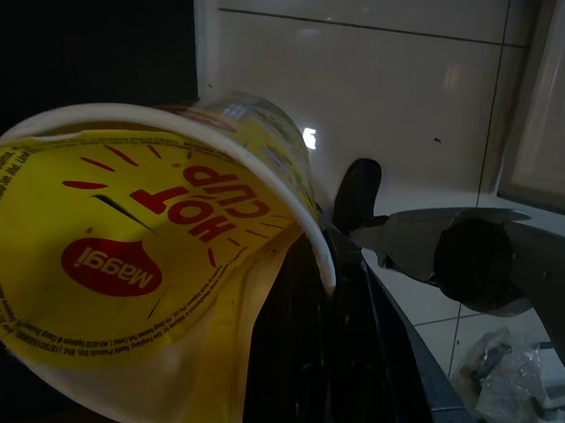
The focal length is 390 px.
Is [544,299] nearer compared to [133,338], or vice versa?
[133,338]

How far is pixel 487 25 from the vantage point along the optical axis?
661 millimetres

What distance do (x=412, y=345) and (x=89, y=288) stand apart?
0.09 m

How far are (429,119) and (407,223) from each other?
302 millimetres

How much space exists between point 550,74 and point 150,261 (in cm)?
81.8

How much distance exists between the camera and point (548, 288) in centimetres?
29.1

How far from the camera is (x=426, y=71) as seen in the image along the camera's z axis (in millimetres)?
665

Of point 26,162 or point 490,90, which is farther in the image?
point 490,90

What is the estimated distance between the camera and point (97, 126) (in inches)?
2.75

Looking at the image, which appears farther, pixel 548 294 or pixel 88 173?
pixel 548 294

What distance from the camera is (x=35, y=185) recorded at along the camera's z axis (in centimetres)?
7.6

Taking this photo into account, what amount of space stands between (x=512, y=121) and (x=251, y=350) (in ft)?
2.73

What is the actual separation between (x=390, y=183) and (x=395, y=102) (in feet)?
0.47

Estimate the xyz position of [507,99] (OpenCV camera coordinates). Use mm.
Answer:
(430, -215, 727)

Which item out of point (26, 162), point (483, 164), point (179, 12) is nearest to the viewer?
point (26, 162)

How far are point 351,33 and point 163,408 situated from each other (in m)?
0.62

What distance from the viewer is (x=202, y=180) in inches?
4.21

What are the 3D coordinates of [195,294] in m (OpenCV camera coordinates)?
(-0.029, 0.028, 0.134)

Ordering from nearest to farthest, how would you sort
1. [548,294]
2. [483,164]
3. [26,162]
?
[26,162] → [548,294] → [483,164]

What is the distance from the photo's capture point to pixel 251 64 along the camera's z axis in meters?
0.59

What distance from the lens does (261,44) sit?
58.3cm

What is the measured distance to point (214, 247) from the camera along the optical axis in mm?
135

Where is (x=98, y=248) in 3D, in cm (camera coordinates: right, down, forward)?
(-5.2, 1.0, 11.3)
